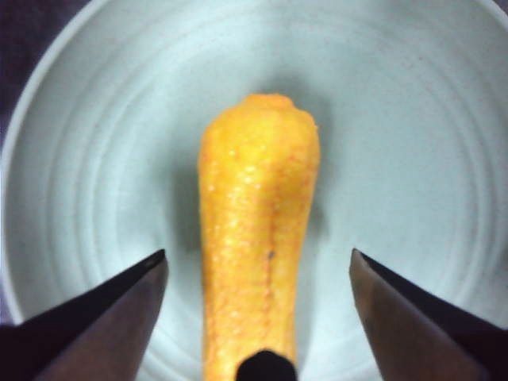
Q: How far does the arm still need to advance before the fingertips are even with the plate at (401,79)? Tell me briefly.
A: Around 30 millimeters to go.
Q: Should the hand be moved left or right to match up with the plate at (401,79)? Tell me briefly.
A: The plate at (401,79)? right.
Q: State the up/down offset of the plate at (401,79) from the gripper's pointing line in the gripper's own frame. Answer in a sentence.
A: Shift 62 millimeters up to line up.
